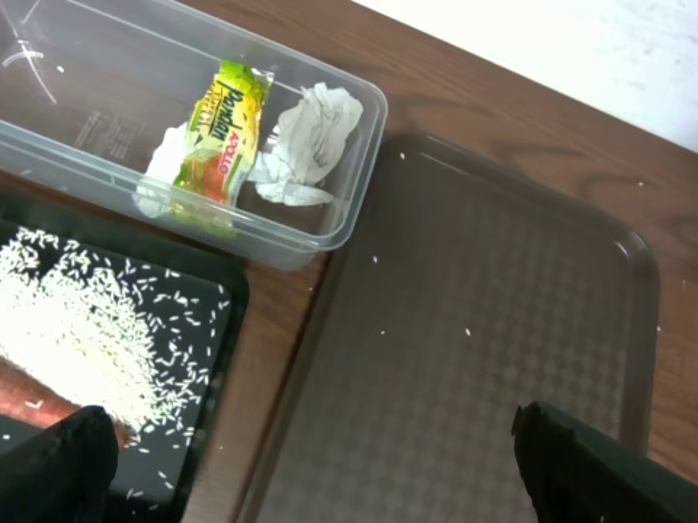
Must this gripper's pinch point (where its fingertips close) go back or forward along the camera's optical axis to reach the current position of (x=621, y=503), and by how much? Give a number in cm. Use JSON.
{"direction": "back", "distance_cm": 2.9}

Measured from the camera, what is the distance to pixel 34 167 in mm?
313

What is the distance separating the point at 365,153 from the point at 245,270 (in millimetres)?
133

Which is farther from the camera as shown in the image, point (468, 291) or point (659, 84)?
point (659, 84)

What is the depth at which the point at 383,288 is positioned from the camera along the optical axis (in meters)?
0.398

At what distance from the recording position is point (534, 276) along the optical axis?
0.443m

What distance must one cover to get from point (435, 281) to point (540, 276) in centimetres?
10.5

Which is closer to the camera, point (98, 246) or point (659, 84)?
point (98, 246)

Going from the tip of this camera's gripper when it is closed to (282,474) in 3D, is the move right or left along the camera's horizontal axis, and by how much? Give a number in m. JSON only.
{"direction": "left", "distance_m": 0.039}

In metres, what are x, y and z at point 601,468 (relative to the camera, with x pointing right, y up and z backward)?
(0.037, -0.030, -0.071)

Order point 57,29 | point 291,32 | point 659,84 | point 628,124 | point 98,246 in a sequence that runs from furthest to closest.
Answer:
1. point 628,124
2. point 659,84
3. point 291,32
4. point 57,29
5. point 98,246

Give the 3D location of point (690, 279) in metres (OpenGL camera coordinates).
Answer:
(0.339, -0.018, -0.496)

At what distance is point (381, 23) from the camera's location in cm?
48.7

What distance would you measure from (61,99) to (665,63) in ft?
1.793

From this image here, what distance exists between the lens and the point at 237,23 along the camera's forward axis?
439 mm

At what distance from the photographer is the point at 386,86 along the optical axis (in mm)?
464

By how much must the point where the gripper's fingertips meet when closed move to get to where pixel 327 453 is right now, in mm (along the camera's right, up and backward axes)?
(-8, -108, -252)

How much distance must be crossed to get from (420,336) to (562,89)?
12.89 inches

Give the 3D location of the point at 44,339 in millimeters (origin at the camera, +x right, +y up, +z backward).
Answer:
(-214, -55, -314)

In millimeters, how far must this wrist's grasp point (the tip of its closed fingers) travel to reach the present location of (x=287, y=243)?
218

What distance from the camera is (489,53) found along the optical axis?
506mm

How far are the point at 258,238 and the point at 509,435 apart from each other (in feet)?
0.841

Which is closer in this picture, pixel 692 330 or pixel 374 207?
pixel 374 207

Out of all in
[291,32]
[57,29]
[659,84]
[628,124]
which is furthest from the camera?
[628,124]

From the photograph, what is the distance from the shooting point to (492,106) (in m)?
0.493

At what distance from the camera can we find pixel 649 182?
52.2cm

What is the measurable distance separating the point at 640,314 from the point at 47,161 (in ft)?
1.676
